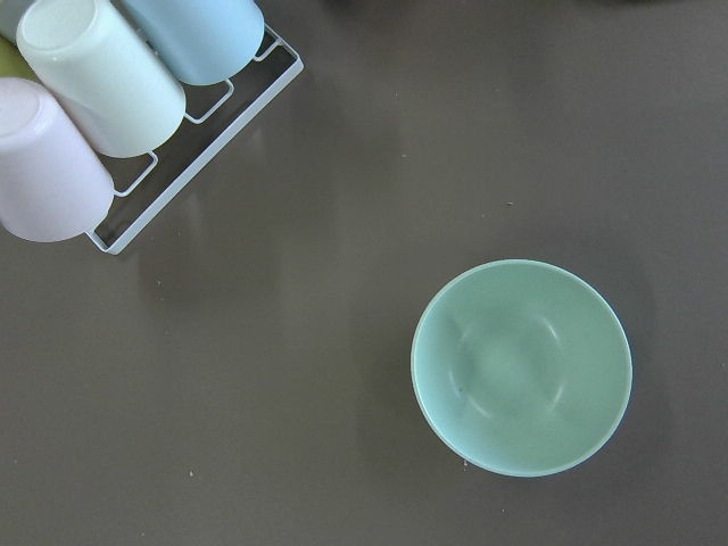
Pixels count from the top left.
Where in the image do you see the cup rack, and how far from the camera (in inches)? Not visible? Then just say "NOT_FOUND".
208,157, 17.2 in
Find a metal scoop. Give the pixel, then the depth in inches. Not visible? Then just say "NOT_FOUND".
NOT_FOUND
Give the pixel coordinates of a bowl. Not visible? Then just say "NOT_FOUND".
521,364
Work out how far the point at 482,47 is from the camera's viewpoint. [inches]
Approximately 16.6 in.
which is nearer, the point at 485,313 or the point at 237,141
The point at 485,313.
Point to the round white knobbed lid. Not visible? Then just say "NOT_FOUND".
NOT_FOUND
